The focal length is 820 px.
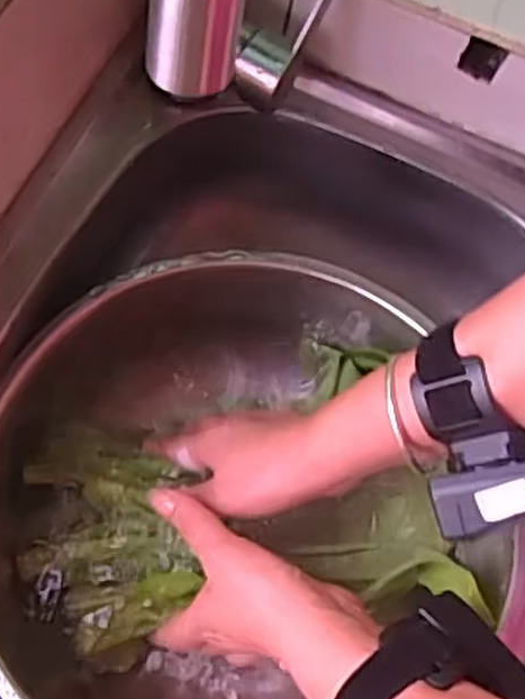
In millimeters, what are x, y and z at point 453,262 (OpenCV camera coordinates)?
(140, -64, 630)

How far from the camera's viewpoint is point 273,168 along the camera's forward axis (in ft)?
2.00

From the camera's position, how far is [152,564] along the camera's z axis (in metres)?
0.50

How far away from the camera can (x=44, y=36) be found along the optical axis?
0.51 m

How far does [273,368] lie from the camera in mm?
595

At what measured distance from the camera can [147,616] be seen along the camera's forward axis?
0.49m

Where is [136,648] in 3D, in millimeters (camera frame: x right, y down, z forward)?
(-80, 189, 512)

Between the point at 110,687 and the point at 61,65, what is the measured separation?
1.293ft

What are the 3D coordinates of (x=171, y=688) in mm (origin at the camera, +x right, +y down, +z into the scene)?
(-58, 213, 513)

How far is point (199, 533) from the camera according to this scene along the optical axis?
45.1 cm

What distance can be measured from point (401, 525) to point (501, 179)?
0.23m

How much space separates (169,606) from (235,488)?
0.09 m

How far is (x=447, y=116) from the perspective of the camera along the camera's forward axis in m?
0.56

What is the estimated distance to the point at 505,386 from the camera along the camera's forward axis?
37.9 centimetres

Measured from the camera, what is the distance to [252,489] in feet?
1.50
